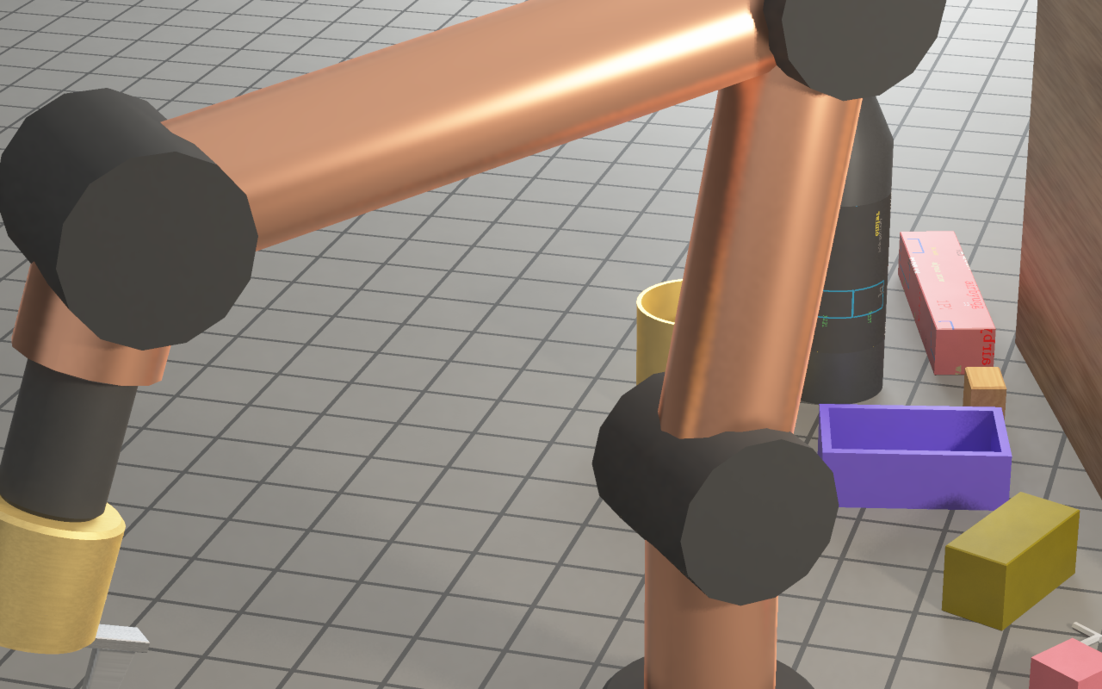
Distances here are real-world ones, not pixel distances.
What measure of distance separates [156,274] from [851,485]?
0.68 metres

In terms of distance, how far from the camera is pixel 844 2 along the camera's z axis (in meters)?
1.30

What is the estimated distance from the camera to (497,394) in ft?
6.37

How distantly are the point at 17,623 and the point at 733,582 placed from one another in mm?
372

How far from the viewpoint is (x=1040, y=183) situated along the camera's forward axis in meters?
1.92

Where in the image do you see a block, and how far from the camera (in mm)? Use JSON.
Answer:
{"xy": [984, 387], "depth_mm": 1867}

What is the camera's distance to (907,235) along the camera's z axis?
6.960 feet

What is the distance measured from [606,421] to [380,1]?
1485mm

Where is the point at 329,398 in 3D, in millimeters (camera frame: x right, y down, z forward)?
(-159, 39, 1938)

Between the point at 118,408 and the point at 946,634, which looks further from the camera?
the point at 946,634

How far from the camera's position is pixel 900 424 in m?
1.82

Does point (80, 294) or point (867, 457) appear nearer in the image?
point (80, 294)

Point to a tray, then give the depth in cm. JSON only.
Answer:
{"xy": [916, 456], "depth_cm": 175.5}

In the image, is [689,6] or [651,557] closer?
[689,6]

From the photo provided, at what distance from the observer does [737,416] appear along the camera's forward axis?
1384 millimetres

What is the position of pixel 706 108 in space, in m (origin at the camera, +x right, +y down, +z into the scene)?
(0.145, -0.221, 2.529)

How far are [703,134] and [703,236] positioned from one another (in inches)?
43.15

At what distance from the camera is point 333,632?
1.63 metres

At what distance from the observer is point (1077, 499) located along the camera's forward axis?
5.843 feet
